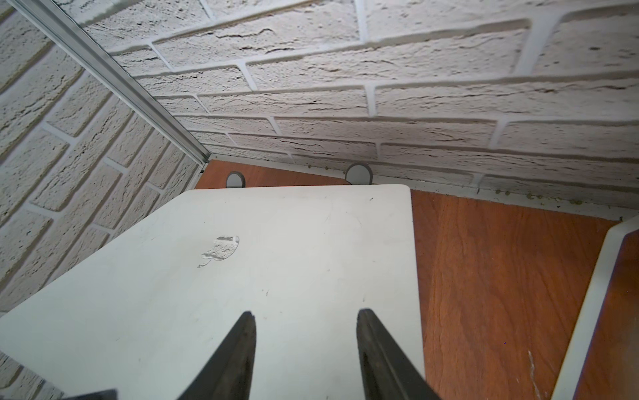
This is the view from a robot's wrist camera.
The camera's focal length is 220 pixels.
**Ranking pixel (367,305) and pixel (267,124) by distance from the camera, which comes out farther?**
That's pixel (267,124).

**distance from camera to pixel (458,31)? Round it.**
About 20 cm from the camera.

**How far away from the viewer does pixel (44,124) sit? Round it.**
That's 38 cm.

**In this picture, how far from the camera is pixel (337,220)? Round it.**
Estimated at 20 cm.

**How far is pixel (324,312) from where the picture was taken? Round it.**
About 13 cm from the camera.

